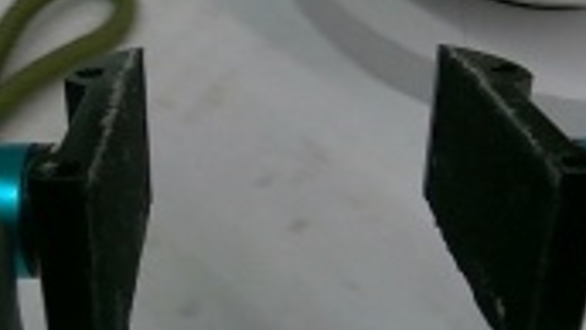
**Question:** Need depth of the point at (257, 239) from the camera. Round it.
**Answer:** 17 cm

**Question:** How far does the camera sit from the point at (185, 11)? Round it.
**Answer:** 22 cm

**Question:** In this photo, does the point at (311, 18) lie less than 30 cm from the point the shot was taken from?
**Answer:** yes

**Question:** quick q: the point at (332, 35) under 9 cm from the cam?
**Answer:** no

